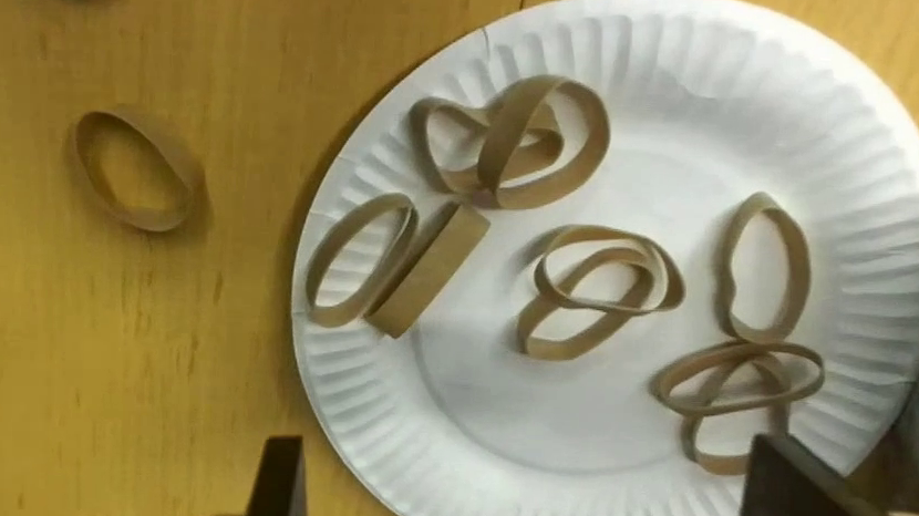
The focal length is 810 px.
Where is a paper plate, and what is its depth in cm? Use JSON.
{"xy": [549, 422], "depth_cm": 33.1}
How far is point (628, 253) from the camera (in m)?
0.29
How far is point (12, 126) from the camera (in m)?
0.29
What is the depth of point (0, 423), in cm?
36.4
